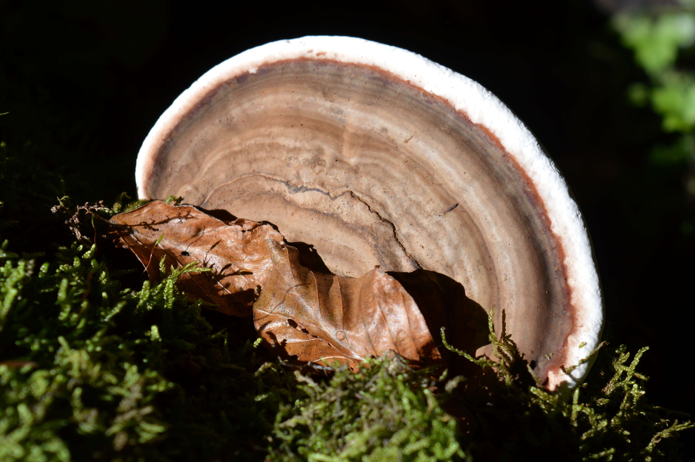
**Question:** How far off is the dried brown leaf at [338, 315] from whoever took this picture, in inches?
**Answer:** About 5.4 inches

